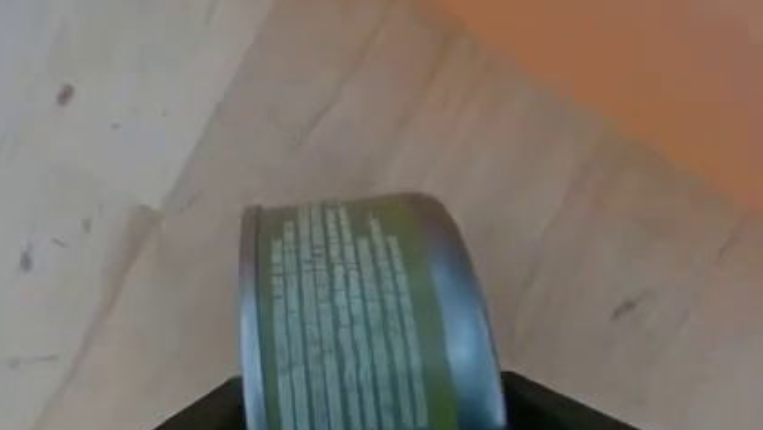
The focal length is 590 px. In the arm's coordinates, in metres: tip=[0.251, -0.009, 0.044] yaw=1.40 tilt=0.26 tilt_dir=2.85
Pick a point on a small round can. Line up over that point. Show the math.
Small round can: pixel (365, 410)
Going straight down, the gripper lands at: (370, 393)
Gap right in the image: about -0.004 m
Gap up in the image: about 0.005 m, after correcting for the viewing angle (in raw pixels, the point is below the landing spot)
Image right, in the arm's axes = (cos(yaw), sin(yaw)) = (cos(1.40), sin(1.40)) = (0.170, 0.985)
Image up, in the arm's axes = (-sin(yaw), cos(yaw)) = (-0.985, 0.170)
Move = gap right * image right + gap up * image up = -0.004 * (0.170, 0.985) + 0.005 * (-0.985, 0.170) = (-0.006, -0.003) m
Goal = tip + move = (0.251, -0.009) + (-0.006, -0.003) = (0.245, -0.012) m
Distance to move = sqrt((-0.006)^2 + (-0.003)^2) = 0.007 m
Lined up already (within 0.02 m)? 0.007 < 0.02, so yes
